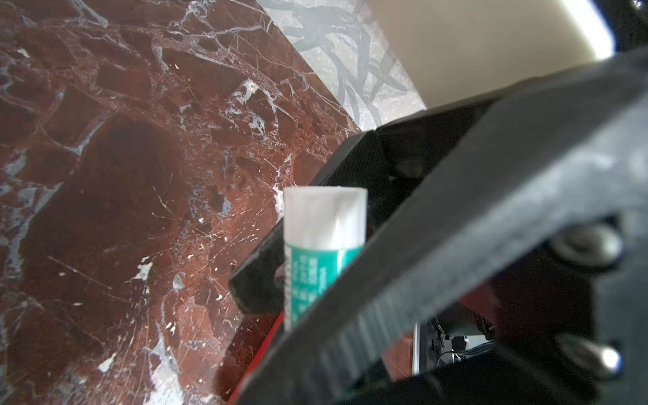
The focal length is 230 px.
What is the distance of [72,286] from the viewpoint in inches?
5.23

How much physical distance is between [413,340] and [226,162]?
32.6 cm

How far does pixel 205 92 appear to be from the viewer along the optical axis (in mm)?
250

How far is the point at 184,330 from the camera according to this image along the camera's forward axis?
15.9 centimetres

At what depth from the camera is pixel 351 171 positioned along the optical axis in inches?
3.66

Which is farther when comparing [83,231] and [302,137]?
[302,137]

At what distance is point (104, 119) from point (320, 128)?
0.264 metres

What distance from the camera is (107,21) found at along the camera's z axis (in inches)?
8.21

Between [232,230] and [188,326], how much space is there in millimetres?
76

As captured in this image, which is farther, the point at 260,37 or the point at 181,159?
the point at 260,37

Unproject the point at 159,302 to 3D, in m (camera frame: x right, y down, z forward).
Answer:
(-0.112, 0.065, 0.156)

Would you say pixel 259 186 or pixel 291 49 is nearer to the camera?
pixel 259 186

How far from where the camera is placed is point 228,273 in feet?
0.632

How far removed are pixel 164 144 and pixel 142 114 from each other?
3.0cm

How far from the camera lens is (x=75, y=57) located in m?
0.180

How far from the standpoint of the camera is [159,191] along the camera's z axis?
0.599 feet

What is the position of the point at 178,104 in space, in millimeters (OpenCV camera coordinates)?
(-142, -90, 223)

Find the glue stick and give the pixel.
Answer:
(322, 245)
